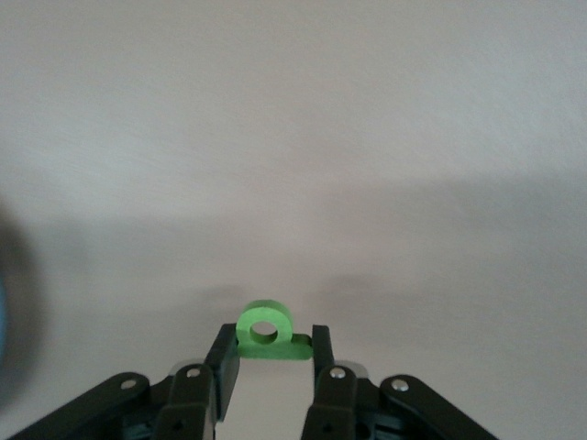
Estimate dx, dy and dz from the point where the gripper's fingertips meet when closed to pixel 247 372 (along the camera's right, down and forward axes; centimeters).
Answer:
(-2.1, 3.2, 5.9)

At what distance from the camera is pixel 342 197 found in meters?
0.21

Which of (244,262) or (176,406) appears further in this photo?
(244,262)

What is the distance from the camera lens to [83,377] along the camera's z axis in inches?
8.99

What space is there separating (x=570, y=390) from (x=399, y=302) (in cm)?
11.8

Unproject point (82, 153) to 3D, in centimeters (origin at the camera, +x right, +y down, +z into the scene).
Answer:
(-12.9, -4.2, 21.2)

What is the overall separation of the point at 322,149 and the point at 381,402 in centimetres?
13.8

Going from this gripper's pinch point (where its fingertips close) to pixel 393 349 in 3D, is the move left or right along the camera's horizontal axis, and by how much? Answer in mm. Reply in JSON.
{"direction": "right", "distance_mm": 70}

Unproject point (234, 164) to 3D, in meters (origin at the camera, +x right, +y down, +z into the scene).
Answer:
(-0.036, -0.035, 0.208)

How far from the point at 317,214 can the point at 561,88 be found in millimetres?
152

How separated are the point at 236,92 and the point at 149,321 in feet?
0.49

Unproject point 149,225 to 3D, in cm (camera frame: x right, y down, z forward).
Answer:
(-8.9, 0.1, 21.5)

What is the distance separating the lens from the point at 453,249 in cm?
20.8

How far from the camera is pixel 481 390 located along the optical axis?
0.713 feet

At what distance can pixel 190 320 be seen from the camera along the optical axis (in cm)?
22.1

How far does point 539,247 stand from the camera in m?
0.21

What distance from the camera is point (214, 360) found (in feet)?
0.42

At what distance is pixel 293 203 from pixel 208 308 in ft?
0.27

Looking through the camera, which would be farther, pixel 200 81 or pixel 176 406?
pixel 200 81

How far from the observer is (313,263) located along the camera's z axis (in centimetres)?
21.3

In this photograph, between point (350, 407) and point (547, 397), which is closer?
point (350, 407)

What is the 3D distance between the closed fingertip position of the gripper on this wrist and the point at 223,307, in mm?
66

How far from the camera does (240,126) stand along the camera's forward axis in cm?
20.6

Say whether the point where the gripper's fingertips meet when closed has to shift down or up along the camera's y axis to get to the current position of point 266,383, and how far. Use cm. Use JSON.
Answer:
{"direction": "down", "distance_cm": 3.9}

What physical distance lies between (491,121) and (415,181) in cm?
5.3
